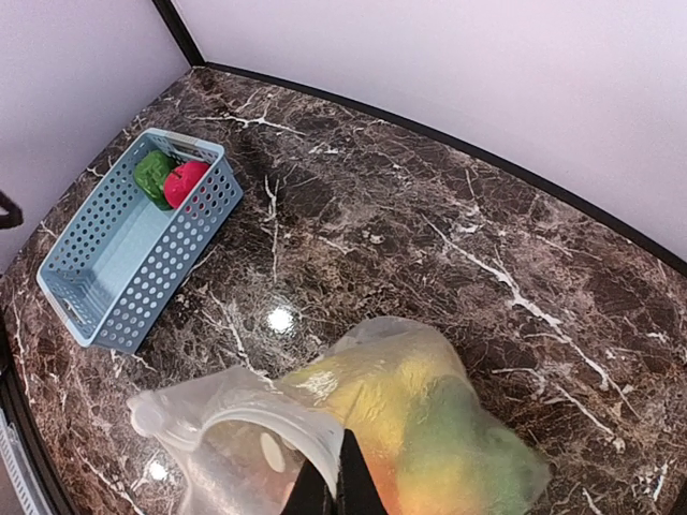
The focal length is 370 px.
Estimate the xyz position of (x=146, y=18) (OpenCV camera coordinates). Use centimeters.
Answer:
(-42.6, -54.6, 64.0)

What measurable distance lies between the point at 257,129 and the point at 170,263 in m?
0.27

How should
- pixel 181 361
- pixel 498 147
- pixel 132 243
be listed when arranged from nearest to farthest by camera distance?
pixel 181 361 → pixel 498 147 → pixel 132 243

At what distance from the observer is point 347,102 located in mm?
544

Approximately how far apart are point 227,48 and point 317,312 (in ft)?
2.05

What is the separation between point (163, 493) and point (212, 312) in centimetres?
22.5

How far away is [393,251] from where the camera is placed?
0.40 metres

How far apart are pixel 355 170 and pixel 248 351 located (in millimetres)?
263

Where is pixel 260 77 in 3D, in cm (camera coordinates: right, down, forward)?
(-14.4, -35.4, 65.3)

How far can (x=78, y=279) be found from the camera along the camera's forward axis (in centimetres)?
49.0

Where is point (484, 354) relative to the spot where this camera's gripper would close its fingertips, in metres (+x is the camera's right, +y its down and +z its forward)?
(0.146, 0.041, 0.235)

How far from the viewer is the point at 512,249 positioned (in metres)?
0.37

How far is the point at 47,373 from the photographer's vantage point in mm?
439

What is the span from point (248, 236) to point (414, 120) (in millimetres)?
286

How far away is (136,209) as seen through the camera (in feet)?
1.77

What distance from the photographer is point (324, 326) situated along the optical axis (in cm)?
38.1

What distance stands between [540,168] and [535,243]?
0.11 m

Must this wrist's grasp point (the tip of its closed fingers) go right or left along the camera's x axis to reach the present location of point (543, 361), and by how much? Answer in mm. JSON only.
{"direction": "right", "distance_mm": 204}

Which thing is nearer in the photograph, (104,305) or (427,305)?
(427,305)

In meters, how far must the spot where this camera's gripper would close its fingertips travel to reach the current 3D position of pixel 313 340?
0.29

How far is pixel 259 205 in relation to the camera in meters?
0.48

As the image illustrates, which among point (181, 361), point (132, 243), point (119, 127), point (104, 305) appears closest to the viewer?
point (181, 361)

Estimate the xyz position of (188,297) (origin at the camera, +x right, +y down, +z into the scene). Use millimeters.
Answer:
(-184, 50, 439)

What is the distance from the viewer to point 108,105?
0.68 meters

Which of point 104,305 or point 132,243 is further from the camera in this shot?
point 132,243

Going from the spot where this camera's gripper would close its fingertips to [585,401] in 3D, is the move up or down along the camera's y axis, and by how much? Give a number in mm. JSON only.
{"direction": "down", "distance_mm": 86}
